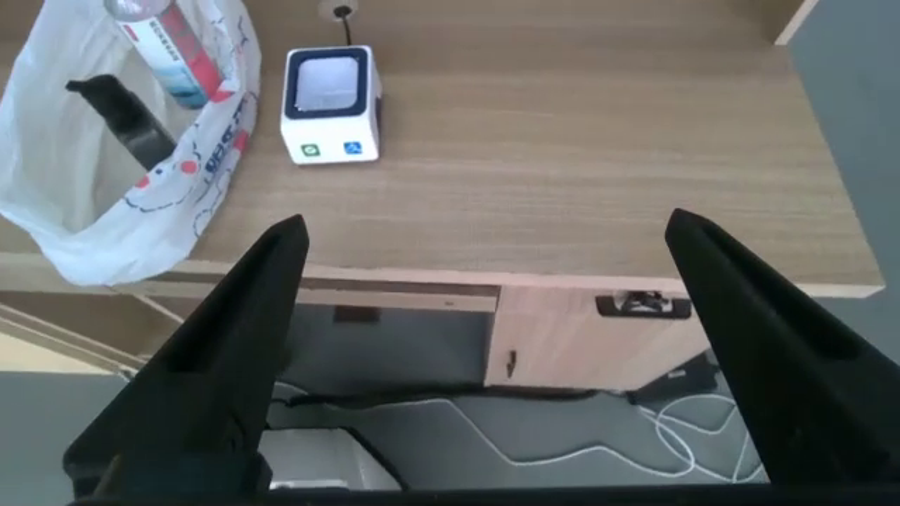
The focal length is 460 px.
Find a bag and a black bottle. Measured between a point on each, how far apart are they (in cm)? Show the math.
Bag: at (114, 218), depth ≈ 37.7 cm
Black bottle: at (135, 127), depth ≈ 40.5 cm
Offset across the image ≈ 8.3 cm
Depth offset = 40.5 - 37.7 = 2.8 cm
Straight-line distance = √(offset across the image² + depth offset²) = √(8.3² + 2.8²) = 8.8 cm
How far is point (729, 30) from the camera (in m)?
0.592
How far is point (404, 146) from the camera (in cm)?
51.2
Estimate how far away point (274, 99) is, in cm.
55.3
